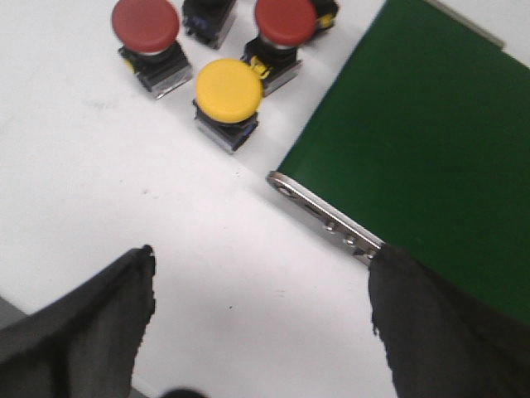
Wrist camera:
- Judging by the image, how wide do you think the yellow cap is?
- 3.7 centimeters
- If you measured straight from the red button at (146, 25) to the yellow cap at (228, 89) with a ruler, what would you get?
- 6.0 centimeters
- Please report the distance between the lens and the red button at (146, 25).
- 23.4 centimeters
